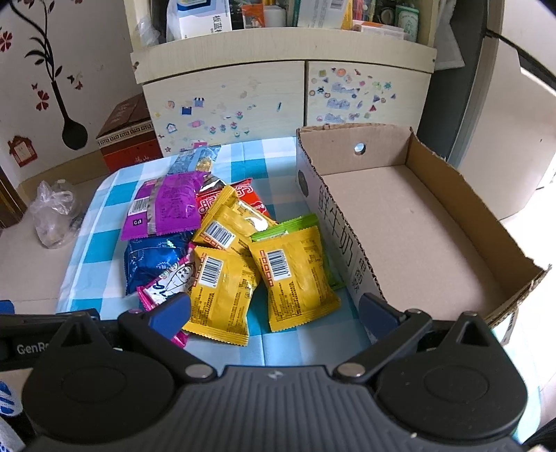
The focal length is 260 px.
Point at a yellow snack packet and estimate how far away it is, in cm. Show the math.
Location: (290, 263)
Endpoints: (284, 235), (307, 322)
Size in pixels = sqrt((307 - 284)^2 + (322 - 235)^2) = 90 px
True size: about 8.3 cm
Depth = focal length * true size / size in pixels = 260 * 8.3 / 90 = 24.0 cm
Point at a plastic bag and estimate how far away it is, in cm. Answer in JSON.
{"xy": [56, 212], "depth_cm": 58.2}
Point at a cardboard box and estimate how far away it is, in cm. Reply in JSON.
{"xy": [410, 236], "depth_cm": 27.7}
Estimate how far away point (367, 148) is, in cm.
33.9
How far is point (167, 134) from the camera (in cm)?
39.8
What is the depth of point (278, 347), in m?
0.21
